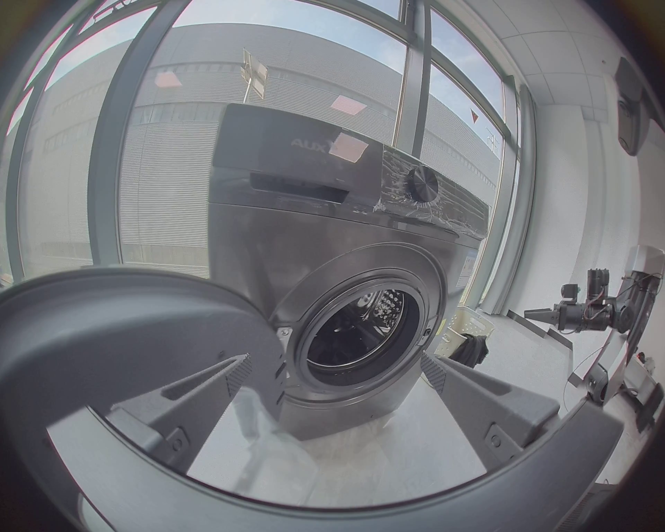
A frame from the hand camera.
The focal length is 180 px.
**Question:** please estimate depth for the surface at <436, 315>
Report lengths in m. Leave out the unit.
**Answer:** 0.434

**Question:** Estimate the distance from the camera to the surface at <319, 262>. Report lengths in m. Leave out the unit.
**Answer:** 0.257

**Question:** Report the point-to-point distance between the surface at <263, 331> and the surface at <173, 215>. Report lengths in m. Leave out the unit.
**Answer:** 0.834

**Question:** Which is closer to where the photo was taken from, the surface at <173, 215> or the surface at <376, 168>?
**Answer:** surface at <376, 168>

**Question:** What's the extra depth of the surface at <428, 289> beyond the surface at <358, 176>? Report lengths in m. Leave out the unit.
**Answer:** 0.160

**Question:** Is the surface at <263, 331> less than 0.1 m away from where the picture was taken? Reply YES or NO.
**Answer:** NO

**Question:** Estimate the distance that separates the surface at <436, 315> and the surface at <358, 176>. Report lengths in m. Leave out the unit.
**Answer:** 0.411

